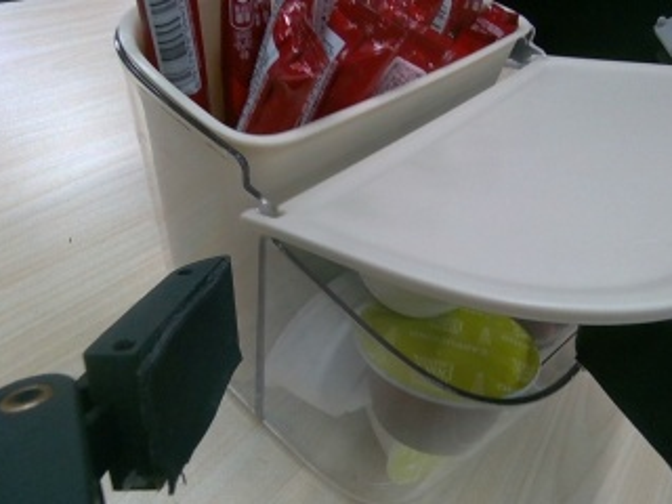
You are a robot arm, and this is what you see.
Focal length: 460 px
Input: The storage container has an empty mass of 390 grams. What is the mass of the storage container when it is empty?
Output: The storage container has an empty mass of 390 grams.
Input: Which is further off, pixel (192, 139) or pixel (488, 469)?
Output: pixel (488, 469)
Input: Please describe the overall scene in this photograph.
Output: A cream and transparent storage container stands on a light wood-grain surface. Its rear section holds shiny red packets, while the clear front section, beneath a pale flat lid, contains cups with yellow-green tops. Part of a dark gripper is visible at the lower left.
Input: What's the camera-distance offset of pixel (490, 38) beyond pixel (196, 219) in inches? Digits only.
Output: 2
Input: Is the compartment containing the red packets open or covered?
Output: Open at the top
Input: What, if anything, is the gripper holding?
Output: The gripper does not appear to be holding anything.
